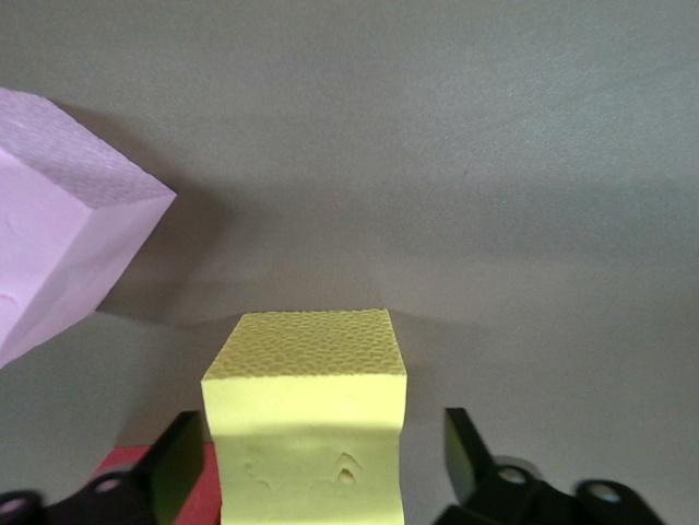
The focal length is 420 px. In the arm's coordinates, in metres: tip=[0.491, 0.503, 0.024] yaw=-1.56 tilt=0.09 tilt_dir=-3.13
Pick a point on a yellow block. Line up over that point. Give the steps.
Yellow block: pixel (306, 427)
Going straight down, the gripper lands at: (324, 418)
Offset right in the picture ≈ -0.004 m
Offset up in the picture ≈ 0.019 m (as if seen from straight overhead; perspective puts the point's pixel below the landing spot)
Picture right, in the arm's axes = (cos(yaw), sin(yaw)) = (cos(-1.56), sin(-1.56)) = (0.011, -1.000)
Picture up, in the arm's axes = (-sin(yaw), cos(yaw)) = (1.000, 0.011)
Move = offset right × picture right + offset up × picture up = -0.004 × (0.011, -1.000) + 0.019 × (1.000, 0.011) = (0.019, 0.004) m
Goal = tip + move = (0.491, 0.503) + (0.019, 0.004) = (0.510, 0.507) m
Distance to move = √(0.019² + 0.004²) = 0.019 m
Lined up before moving (within 0.02 m)? 0.019 < 0.02, so yes
